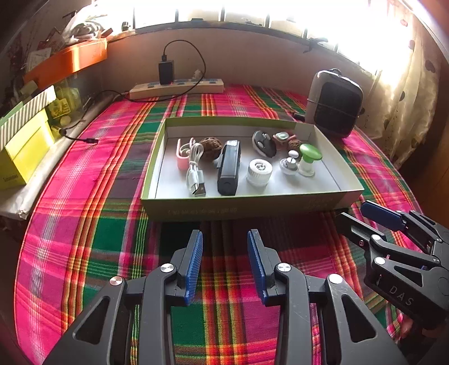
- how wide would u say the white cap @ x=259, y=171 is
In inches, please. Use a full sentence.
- The white cap @ x=259, y=171 is roughly 1.0 in across.
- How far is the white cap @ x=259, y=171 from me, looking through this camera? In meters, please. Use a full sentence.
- In this image, the depth of the white cap @ x=259, y=171 is roughly 0.185 m.
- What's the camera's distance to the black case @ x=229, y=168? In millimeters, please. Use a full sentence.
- The black case @ x=229, y=168 has a depth from the camera of 171 mm.
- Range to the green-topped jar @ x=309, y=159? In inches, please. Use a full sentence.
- In camera coordinates, the green-topped jar @ x=309, y=159 has a depth of 8.0 in.
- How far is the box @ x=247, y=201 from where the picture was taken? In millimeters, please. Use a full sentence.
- From where the picture was taken, the box @ x=247, y=201 is about 143 mm away.
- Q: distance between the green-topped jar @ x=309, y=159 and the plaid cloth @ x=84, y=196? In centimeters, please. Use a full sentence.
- The plaid cloth @ x=84, y=196 lies at a distance from the green-topped jar @ x=309, y=159 of about 29.3 cm.
